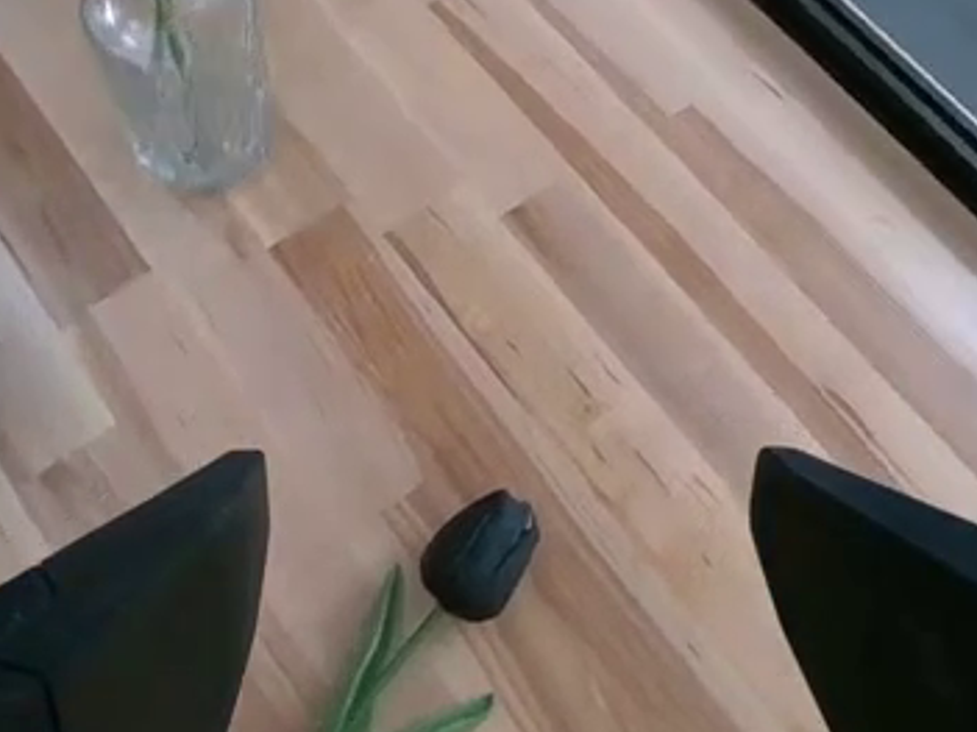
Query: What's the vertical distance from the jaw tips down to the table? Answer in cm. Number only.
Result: 24.1
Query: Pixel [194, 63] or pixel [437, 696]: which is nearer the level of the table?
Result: pixel [437, 696]
